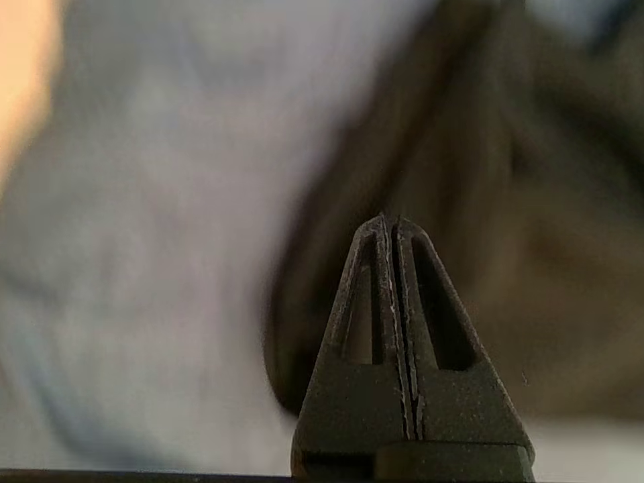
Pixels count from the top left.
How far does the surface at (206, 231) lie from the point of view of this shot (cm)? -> approximately 26.9 cm
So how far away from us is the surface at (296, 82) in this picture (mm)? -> approximately 280 mm
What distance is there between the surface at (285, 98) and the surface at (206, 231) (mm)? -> approximately 97 mm
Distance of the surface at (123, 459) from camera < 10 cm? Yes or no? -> no
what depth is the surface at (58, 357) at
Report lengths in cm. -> approximately 28.2 cm
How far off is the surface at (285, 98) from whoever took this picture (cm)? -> approximately 28.0 cm
